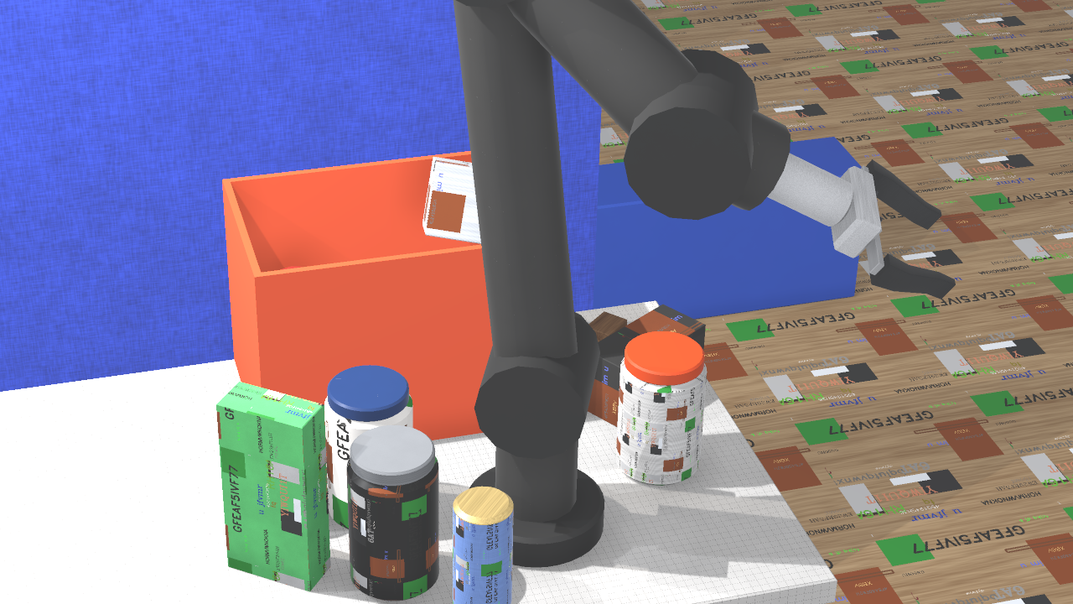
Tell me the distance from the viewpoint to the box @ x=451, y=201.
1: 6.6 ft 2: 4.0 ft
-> 1
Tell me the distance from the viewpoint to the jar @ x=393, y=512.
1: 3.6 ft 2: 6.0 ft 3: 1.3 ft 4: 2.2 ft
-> 2
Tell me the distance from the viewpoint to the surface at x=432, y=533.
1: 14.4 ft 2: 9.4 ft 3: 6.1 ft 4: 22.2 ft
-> 3
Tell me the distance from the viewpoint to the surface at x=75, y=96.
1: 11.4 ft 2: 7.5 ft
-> 2
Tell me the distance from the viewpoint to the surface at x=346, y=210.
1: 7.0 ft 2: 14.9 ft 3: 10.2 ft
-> 1
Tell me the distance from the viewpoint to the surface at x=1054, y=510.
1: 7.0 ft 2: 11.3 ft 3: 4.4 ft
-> 2
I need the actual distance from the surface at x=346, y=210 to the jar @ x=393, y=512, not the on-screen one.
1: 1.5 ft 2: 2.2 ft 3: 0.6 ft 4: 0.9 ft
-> 1
